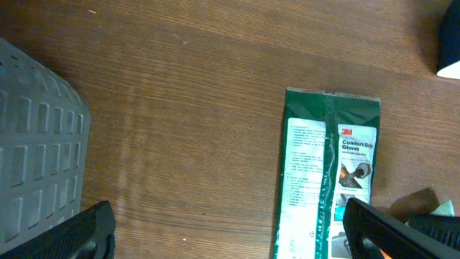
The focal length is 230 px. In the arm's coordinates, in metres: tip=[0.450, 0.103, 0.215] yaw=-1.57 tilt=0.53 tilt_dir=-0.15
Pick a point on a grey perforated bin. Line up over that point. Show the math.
Grey perforated bin: at (44, 108)
Spot straight below the gripper: (214, 166)
Offset right in the image ≈ -0.151 m
Offset up in the image ≈ 0.056 m
Image right, in the arm's axes = (cos(yaw), sin(yaw)) = (cos(-1.57), sin(-1.57)) = (0.001, -1.000)
Image up, in the arm's axes = (-sin(yaw), cos(yaw)) = (1.000, 0.001)
Move = offset right · image right + offset up · image up = -0.151 · (0.001, -1.000) + 0.056 · (1.000, 0.001) = (0.056, 0.151) m
Target = tip + move = (0.450, 0.103) + (0.056, 0.151) = (0.506, 0.254) m
Distance to move = √(0.056² + 0.151²) = 0.161 m
Lined up to begin with (within 0.02 m)? 0.161 ≥ 0.02, so no
